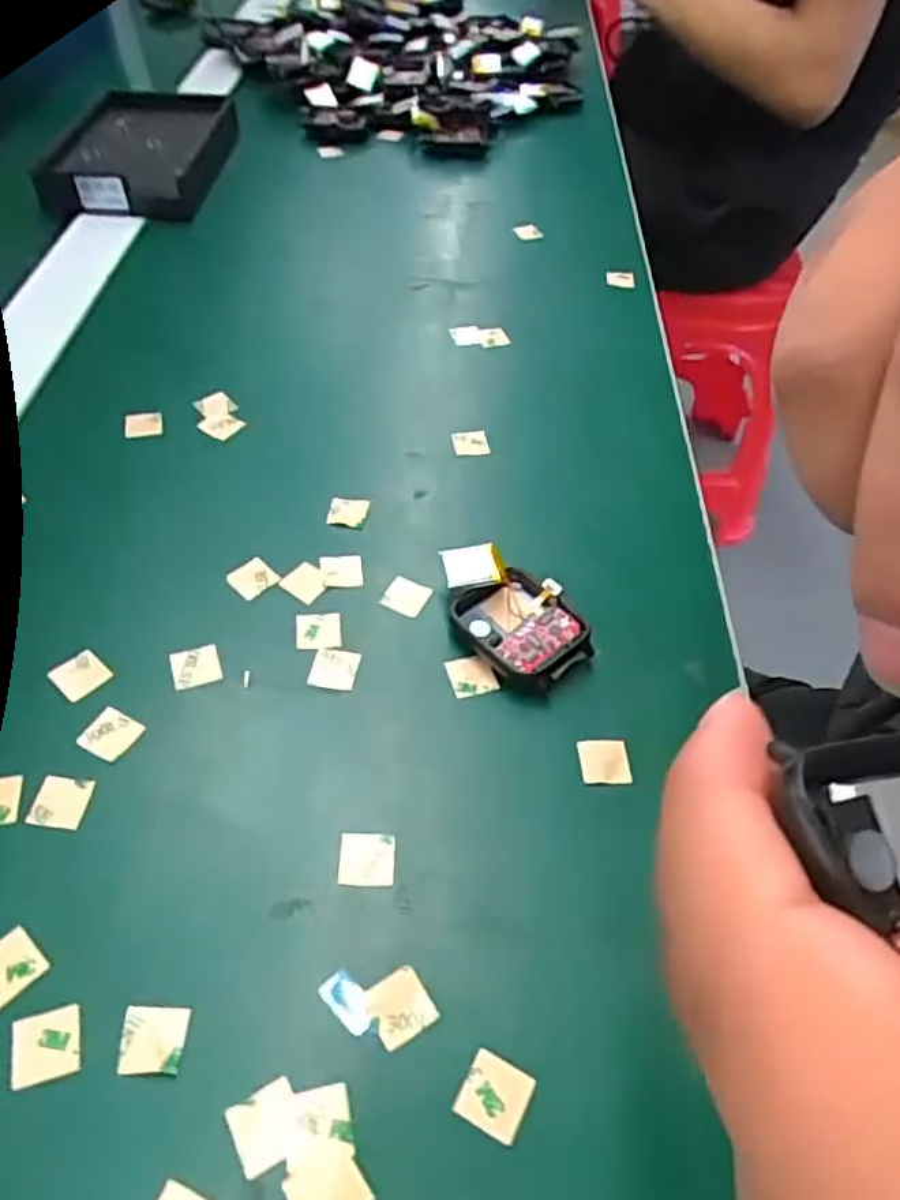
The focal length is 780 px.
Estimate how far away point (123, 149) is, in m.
0.491
